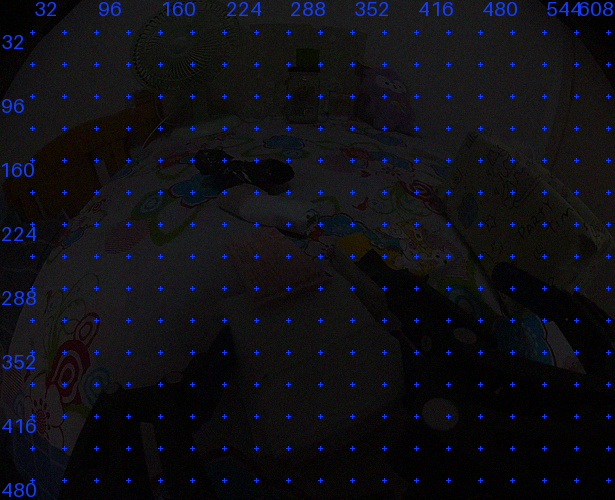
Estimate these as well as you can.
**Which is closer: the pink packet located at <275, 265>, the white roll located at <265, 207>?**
The pink packet

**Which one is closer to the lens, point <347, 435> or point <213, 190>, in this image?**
Point <347, 435>

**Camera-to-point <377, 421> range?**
Approximately 8.1 centimeters

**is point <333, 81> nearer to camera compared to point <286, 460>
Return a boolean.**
False

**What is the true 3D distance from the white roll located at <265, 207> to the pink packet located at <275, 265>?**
Approximately 7.3 centimeters

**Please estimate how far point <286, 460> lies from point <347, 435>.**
Approximately 3.3 centimeters

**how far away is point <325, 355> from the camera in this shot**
Approximately 9.0 centimeters

